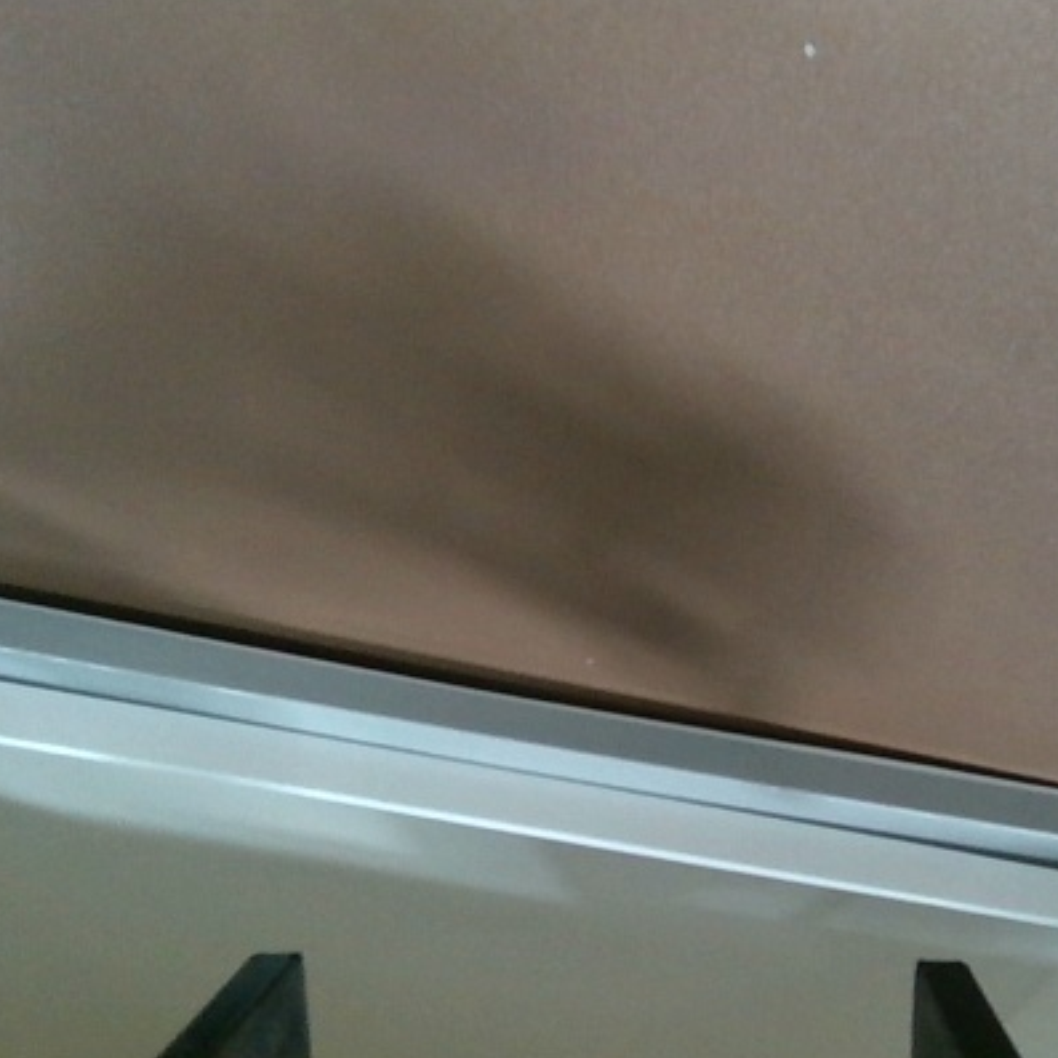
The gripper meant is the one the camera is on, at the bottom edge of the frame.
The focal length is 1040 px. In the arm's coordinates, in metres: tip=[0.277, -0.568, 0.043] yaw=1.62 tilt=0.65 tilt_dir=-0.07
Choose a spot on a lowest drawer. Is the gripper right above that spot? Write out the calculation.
Lowest drawer: pixel (611, 907)
Where the gripper would land: (628, 871)
Error right in the image ~ -0.005 m
Error up in the image ~ -0.015 m
Image right, in the arm's axes = (cos(yaw), sin(yaw)) = (cos(1.62), sin(1.62)) = (-0.049, 0.999)
Image up, in the arm's axes = (-sin(yaw), cos(yaw)) = (-0.999, -0.049)
Move = error right * image right + error up * image up = -0.005 * (-0.049, 0.999) + (-0.015) * (-0.999, -0.049) = (0.015, -0.004) m
New position = tip + move = (0.277, -0.568) + (0.015, -0.004) = (0.292, -0.572) m
Distance to move = sqrt(0.015**2 + (-0.004)**2) = 0.016 m
Lined up (within 0.02 m)? 0.016 < 0.02, so yes
